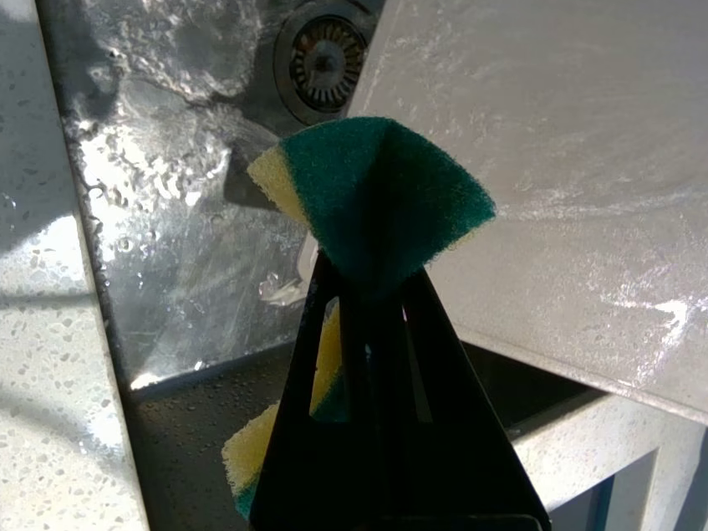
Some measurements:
Q1. What distance separates the spot at (x=170, y=356) from the camera? Report lengths in inches. No need to be exact.
A1. about 19 in

Q2. Is the gap between the camera and the spot at (x=145, y=394) smaller than 10 in?
A2. no

Q3. does the spot at (x=18, y=528) exceed 13 in in distance from the camera
A3. no

Q4. please estimate depth for the spot at (x=100, y=370)
Report lengths in inches. No need to be exact.
A4. about 9 in

